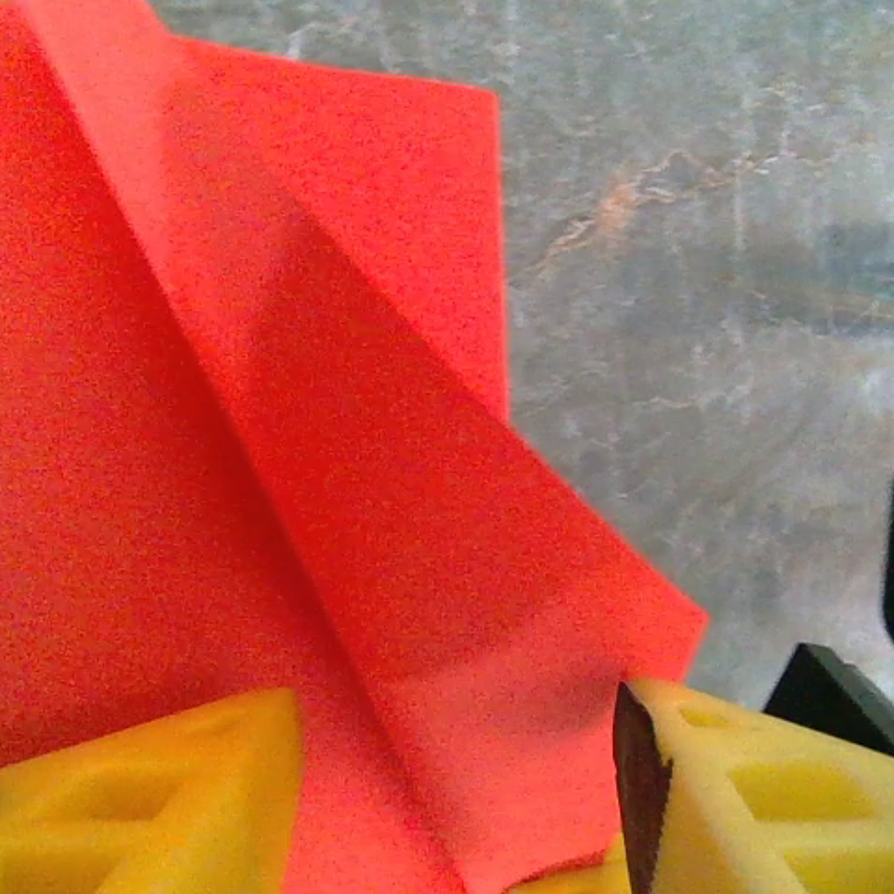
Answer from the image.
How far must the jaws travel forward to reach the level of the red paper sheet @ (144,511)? ~6 millimetres
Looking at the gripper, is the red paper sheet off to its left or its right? left
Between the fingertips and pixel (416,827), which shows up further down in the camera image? pixel (416,827)
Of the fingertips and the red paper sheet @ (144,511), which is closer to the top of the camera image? the red paper sheet @ (144,511)
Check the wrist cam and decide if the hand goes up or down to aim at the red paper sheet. up
